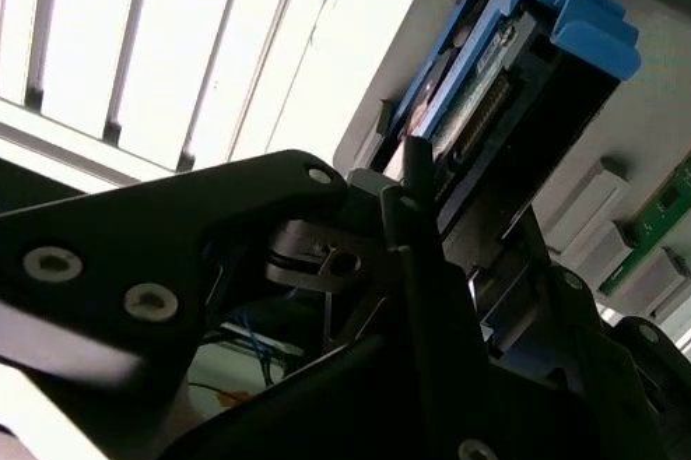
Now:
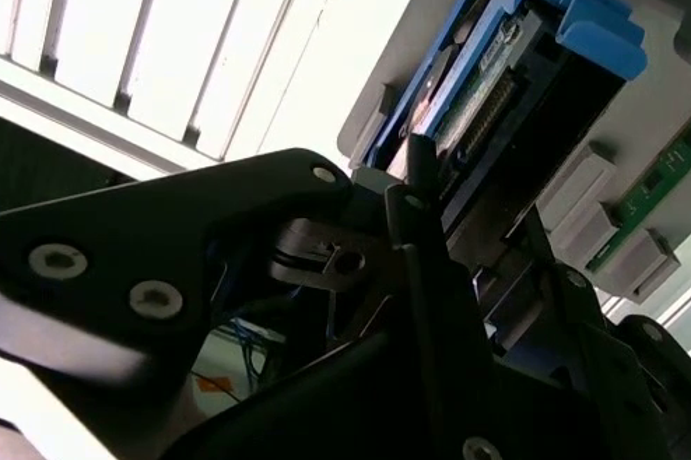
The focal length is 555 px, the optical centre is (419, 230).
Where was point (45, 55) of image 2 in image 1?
[30, 87]
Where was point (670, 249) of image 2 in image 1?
[688, 269]
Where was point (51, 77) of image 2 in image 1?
[37, 110]
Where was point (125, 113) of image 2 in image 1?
[115, 144]
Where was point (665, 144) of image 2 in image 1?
[682, 159]
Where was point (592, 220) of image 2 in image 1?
[605, 239]
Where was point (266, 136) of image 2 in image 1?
hidden
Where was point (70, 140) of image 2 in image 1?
[58, 171]
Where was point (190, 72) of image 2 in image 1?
[180, 97]
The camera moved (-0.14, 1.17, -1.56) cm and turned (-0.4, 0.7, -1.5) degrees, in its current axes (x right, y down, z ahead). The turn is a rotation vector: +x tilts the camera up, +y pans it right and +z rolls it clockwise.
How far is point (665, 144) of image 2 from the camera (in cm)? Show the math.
Same point in image 1: (682, 159)
Lens distortion: small
Corrected for the turn = (682, 159) rotated by (0.4, -0.7, 1.5) degrees = (676, 162)
Parallax in y = 162 - 144 = 18 px
Pixels from centre = 162 - 230 = -68 px
Depth = (focal length * move down - pixels from centre * move ahead) / parallax = (555 * 1.17 - (-68) * (-1.56)) / 18 = (649.35 - 106.08) / 18 = 543.27 / 18 = 30.2 cm
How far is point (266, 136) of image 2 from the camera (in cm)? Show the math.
Same point in image 1: hidden, so can't triangulate
Depth by eye ~ 31.1 cm
